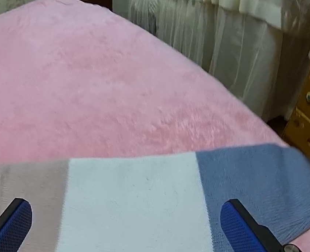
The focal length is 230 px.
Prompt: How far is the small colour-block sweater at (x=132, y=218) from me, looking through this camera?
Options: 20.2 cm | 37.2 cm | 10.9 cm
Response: 20.2 cm

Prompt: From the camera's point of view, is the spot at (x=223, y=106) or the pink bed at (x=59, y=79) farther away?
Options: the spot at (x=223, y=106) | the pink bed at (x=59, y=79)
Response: the pink bed at (x=59, y=79)

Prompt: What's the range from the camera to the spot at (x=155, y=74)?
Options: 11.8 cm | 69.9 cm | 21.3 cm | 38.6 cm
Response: 38.6 cm

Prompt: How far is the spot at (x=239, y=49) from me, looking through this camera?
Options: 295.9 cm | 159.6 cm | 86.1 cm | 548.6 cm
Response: 86.1 cm

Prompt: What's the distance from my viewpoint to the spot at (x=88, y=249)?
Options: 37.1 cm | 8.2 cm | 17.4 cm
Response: 17.4 cm

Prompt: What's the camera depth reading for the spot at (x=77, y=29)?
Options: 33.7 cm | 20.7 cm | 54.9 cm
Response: 54.9 cm

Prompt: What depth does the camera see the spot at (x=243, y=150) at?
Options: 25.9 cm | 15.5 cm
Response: 25.9 cm

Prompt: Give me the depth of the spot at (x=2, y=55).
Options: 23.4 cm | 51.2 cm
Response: 51.2 cm

